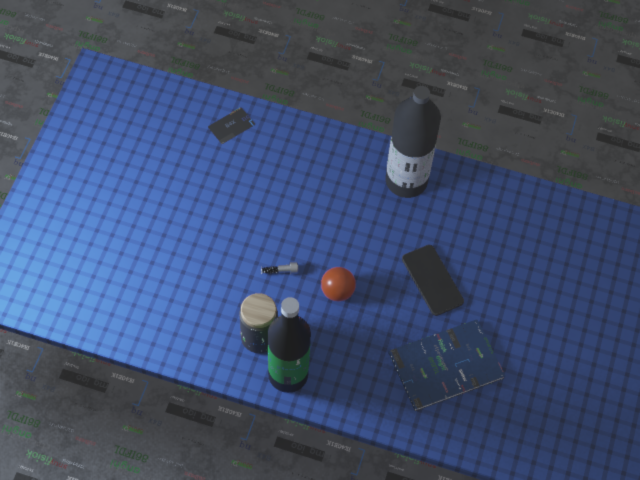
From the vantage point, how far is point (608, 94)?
148.39 inches

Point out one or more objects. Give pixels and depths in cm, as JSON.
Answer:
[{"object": "jar", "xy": [256, 321], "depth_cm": 239.8}, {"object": "card", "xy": [231, 125], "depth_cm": 274.9}]

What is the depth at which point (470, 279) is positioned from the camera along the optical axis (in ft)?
8.52

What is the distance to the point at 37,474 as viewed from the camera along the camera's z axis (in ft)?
10.45

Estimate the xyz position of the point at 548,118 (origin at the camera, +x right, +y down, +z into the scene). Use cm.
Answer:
(64.6, -34.4, 372.3)

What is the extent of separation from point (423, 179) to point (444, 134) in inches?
42.35

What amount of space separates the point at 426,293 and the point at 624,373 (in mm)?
406

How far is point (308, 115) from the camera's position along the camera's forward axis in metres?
2.77

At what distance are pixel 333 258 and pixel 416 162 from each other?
25.2 centimetres

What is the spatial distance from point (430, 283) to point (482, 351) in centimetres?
17.2

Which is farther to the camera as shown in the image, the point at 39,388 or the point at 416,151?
the point at 39,388

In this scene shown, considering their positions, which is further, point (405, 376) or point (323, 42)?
point (323, 42)

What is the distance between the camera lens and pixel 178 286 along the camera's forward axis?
101.13 inches

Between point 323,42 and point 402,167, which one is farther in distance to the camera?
point 323,42

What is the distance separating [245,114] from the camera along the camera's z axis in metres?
2.76

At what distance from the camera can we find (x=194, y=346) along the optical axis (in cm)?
251.0

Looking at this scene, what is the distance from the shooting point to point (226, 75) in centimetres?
375.8

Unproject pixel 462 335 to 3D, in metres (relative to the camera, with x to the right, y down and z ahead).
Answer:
(0.273, 0.183, 2.526)
